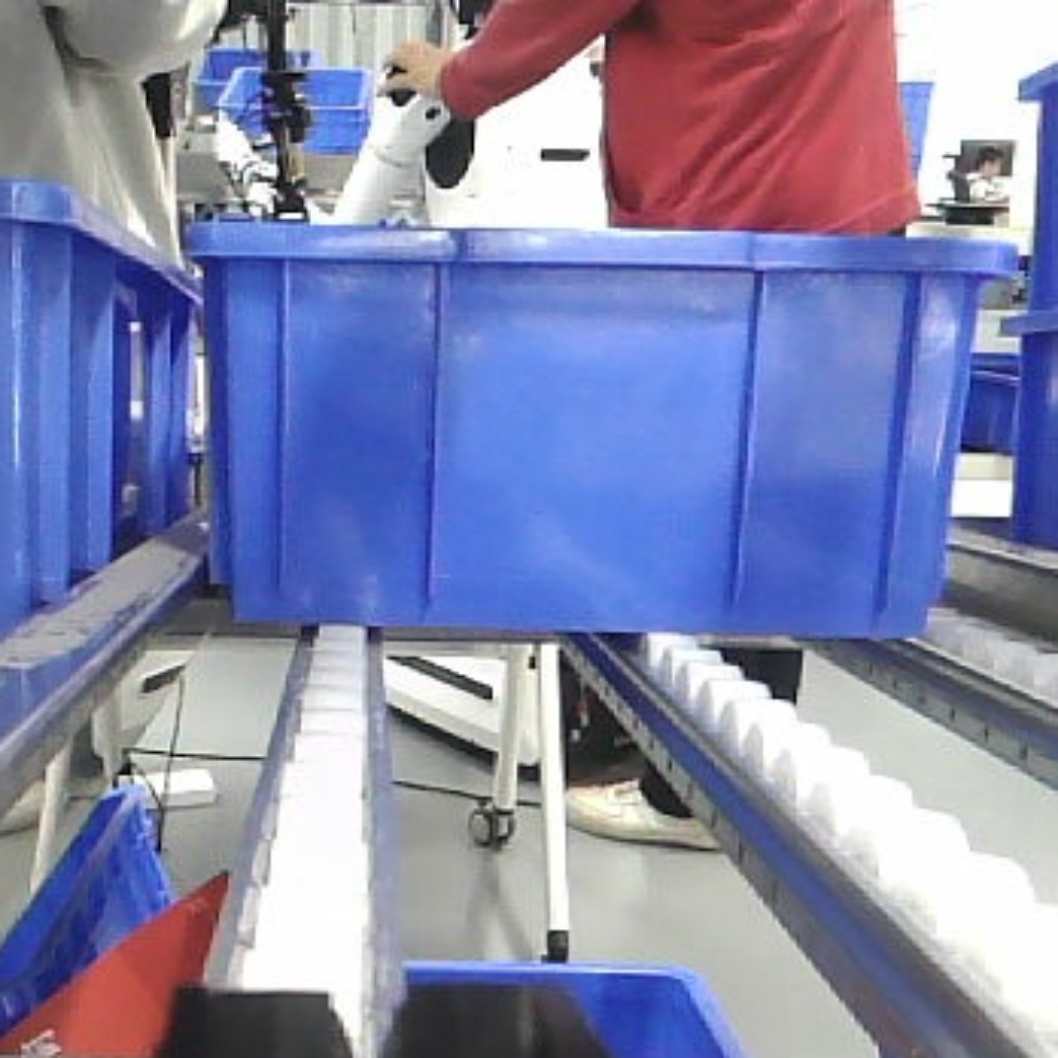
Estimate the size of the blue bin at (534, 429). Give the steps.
Physical size ≈ 33.4 cm
Edges: (213, 422), (954, 439)
Size in the image = sqrt((954 - 213)^2 + (439 - 422)^2) = 741 px
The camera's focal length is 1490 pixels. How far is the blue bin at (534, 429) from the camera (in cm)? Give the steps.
Distance from the camera = focal length * physical size / size in the image = 1490 * 33.4 / 741 = 67.2 cm
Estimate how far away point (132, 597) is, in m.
0.621
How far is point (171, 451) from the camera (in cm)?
96.1
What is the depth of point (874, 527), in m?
0.684
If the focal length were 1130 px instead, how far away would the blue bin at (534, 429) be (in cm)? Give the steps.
Distance from the camera = focal length * physical size / size in the image = 1130 * 33.4 / 741 = 50.9 cm
